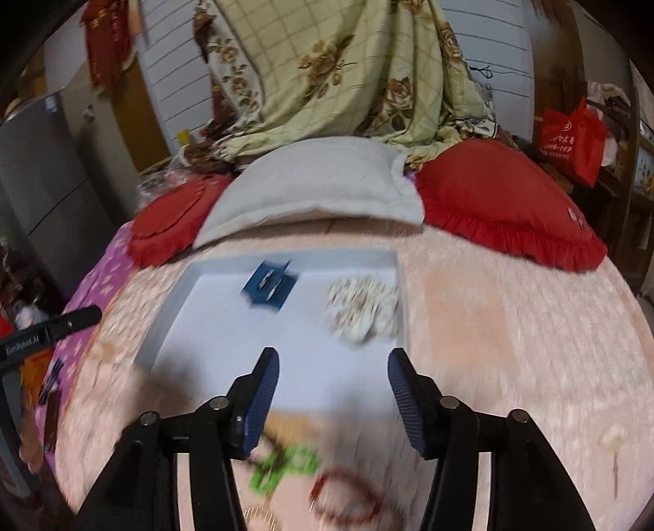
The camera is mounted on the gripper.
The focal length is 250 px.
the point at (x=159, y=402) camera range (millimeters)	247
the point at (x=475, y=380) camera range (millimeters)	208
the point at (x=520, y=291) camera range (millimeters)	262
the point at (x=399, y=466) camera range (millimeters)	172
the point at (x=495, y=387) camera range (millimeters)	197
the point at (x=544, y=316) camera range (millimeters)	229
